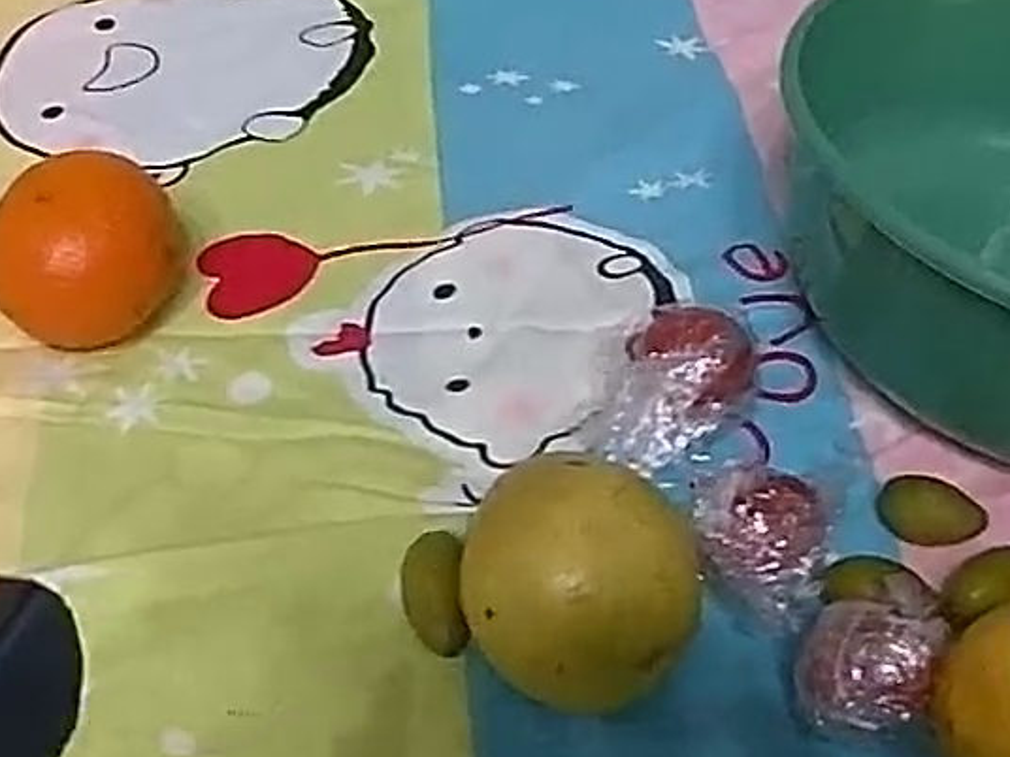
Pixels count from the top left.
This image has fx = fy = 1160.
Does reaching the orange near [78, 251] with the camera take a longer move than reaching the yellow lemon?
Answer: yes
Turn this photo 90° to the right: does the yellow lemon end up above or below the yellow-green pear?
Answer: below
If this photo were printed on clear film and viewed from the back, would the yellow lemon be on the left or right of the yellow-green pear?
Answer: left
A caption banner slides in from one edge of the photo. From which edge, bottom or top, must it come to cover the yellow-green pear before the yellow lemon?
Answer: top
